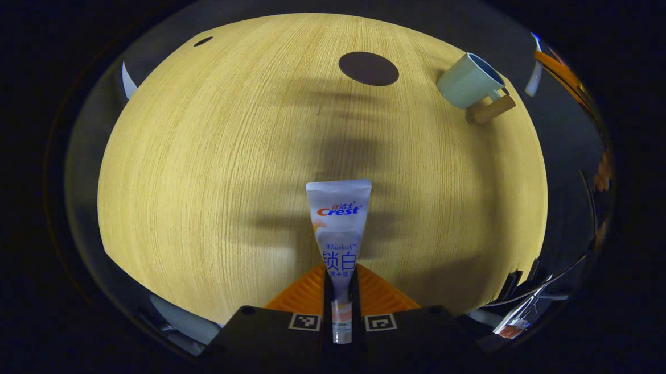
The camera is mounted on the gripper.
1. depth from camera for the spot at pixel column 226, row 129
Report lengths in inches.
6.3 inches
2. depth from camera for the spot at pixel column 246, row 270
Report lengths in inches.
5.6 inches
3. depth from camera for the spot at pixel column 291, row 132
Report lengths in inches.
6.6 inches
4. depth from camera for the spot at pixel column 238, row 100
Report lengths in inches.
6.5 inches
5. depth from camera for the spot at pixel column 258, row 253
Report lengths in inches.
5.8 inches
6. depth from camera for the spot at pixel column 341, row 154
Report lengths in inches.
6.7 inches
